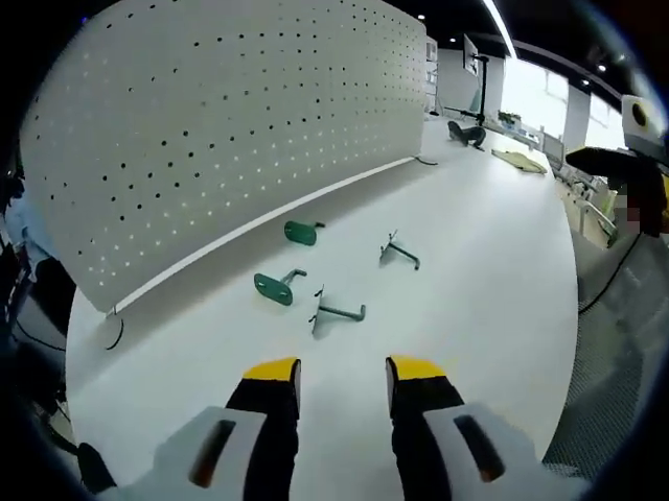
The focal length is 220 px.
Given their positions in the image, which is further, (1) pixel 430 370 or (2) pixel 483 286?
(2) pixel 483 286

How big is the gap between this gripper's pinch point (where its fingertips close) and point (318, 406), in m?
0.058

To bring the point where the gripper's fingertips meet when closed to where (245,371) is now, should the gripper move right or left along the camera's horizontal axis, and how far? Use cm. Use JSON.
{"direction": "left", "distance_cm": 7.3}

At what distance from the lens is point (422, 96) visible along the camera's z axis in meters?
0.393

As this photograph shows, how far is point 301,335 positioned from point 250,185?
195 mm

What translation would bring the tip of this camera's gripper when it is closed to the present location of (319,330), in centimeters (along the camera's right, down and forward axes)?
(-1.4, 1.2, 5.3)

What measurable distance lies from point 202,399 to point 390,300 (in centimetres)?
18.9

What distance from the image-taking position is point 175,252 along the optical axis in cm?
22.0

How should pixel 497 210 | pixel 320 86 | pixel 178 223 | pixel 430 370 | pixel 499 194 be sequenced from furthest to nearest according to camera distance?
pixel 499 194 > pixel 497 210 > pixel 320 86 > pixel 178 223 > pixel 430 370

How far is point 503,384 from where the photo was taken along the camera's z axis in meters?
0.121

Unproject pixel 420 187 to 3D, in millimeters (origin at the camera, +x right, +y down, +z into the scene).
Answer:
(147, -124, 369)

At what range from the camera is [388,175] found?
0.407 metres

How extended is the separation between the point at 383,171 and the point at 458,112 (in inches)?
76.27

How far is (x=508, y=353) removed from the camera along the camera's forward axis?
14.1 cm

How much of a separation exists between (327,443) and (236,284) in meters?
0.175

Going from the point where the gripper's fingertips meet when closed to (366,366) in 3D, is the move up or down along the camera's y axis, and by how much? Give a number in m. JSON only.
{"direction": "down", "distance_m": 0.034}

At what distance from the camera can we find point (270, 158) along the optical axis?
25.6 cm

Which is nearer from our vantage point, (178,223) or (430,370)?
(430,370)

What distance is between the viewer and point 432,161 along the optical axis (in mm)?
489

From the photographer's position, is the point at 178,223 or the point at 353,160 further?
the point at 353,160

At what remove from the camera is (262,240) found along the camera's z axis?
267 mm

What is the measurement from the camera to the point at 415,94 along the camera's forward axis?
374mm

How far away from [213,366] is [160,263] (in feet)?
0.515

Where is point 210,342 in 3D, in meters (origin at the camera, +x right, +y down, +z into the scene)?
(-0.116, 0.079, 0.163)

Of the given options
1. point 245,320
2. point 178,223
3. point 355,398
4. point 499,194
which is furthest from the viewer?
point 499,194

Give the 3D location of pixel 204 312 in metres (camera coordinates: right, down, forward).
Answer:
(-0.136, 0.057, 0.187)
